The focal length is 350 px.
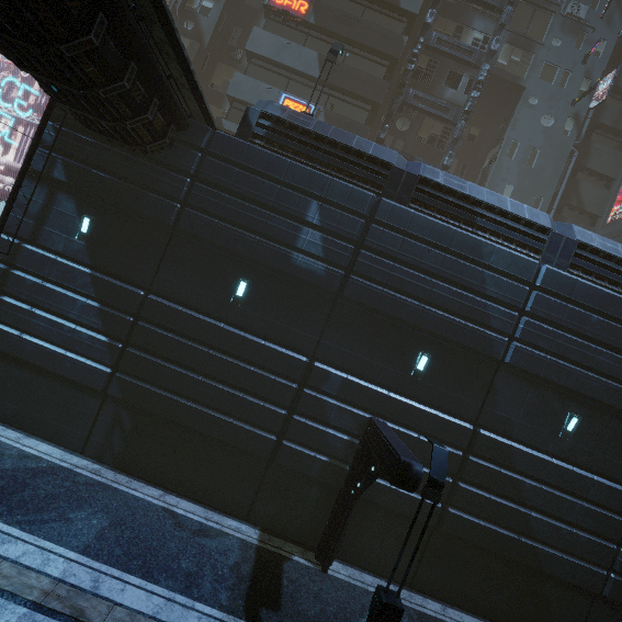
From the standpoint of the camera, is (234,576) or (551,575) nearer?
(234,576)

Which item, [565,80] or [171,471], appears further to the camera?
[565,80]

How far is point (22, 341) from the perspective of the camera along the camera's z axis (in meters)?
11.4

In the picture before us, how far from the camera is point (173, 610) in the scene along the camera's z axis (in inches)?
299

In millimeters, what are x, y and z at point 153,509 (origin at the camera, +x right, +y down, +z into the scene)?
(-4825, 6059, 10438)

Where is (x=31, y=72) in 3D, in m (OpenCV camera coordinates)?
(-6.66, -5.66, 8.23)

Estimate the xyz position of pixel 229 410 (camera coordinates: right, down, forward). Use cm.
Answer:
(-272, 334, 1157)

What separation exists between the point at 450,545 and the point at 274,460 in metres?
6.67

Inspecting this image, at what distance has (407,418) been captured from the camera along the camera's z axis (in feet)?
38.8

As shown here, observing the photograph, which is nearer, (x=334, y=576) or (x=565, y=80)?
(x=334, y=576)

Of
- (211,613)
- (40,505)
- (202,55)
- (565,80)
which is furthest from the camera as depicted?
(565,80)

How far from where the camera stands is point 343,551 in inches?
465

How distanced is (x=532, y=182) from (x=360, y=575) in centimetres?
2637

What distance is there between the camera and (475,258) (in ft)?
39.5

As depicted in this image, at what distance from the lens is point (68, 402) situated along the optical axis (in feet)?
37.9

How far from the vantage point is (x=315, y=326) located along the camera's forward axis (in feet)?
39.3

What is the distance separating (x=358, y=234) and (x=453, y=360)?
5394 mm

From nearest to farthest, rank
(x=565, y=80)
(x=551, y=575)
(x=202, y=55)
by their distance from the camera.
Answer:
(x=551, y=575)
(x=202, y=55)
(x=565, y=80)

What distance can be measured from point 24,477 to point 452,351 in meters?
13.6

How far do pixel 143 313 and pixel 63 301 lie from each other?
2.69 meters

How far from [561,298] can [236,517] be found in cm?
1337

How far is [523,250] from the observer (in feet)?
41.3

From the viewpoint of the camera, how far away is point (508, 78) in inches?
1000
